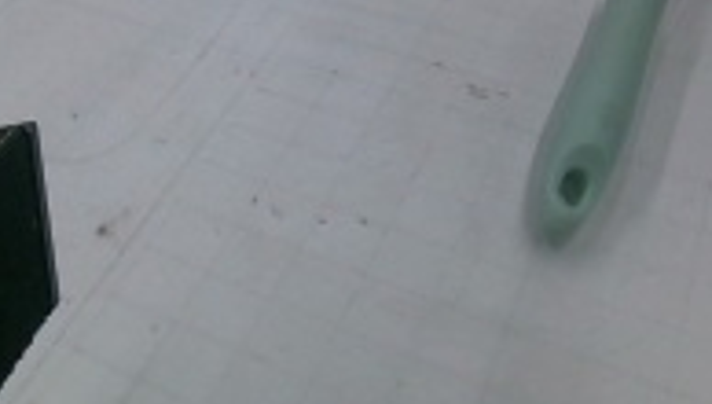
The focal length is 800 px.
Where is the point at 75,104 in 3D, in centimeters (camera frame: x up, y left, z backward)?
(3.9, 11.2, -31.4)

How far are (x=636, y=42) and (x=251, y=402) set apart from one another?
0.186 metres

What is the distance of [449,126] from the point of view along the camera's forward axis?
0.298m

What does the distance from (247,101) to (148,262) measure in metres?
0.078

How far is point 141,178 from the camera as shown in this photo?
0.290 meters

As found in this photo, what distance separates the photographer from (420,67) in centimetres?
31.8

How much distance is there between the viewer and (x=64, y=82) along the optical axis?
0.322 metres

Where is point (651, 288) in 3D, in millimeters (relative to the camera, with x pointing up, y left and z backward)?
(-27, -93, -255)

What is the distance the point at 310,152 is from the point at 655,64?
0.142m

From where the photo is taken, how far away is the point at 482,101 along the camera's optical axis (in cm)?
30.5

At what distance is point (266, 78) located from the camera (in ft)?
1.042

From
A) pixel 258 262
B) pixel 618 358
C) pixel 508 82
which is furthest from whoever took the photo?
pixel 508 82

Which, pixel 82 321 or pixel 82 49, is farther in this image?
pixel 82 49

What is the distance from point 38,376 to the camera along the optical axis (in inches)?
9.66

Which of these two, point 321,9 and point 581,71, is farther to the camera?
point 321,9

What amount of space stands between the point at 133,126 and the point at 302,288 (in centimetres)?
9.9

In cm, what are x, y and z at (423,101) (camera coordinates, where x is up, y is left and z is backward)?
(3.9, -2.6, -30.7)

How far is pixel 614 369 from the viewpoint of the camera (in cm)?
24.0

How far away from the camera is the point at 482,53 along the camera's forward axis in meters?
0.321

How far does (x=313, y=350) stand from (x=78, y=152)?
122mm

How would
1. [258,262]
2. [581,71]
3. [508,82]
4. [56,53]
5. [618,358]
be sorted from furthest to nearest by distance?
1. [56,53]
2. [508,82]
3. [581,71]
4. [258,262]
5. [618,358]

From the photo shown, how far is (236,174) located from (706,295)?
0.162 metres

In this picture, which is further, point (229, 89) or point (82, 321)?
point (229, 89)
